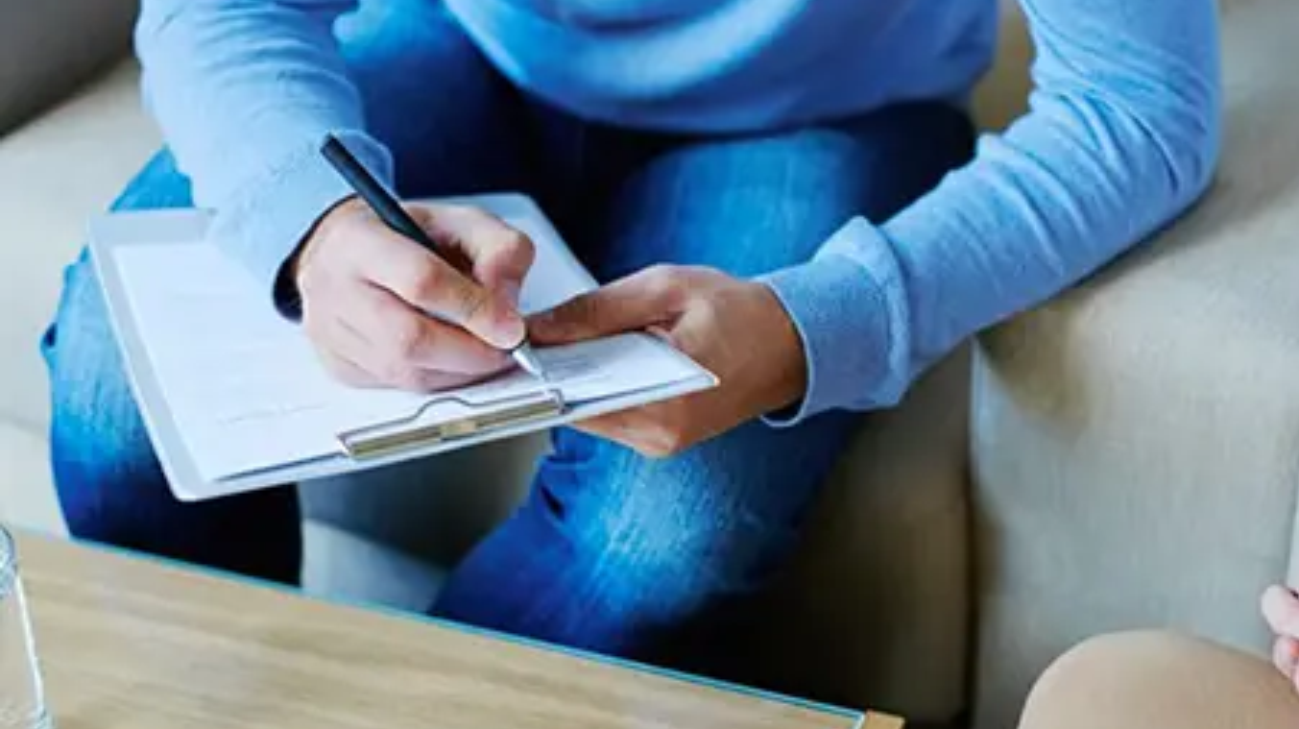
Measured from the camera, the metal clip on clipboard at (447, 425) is 1.47 m away.
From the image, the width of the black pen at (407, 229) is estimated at 0.01 m.
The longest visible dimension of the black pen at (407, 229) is 0.16 m.
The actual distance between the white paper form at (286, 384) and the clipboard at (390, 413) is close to 0.07 m.
